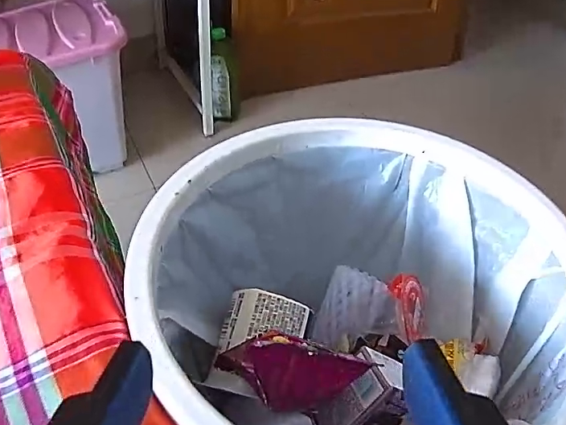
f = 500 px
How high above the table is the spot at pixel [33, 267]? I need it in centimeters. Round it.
approximately 0 centimeters
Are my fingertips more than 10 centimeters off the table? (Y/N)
N
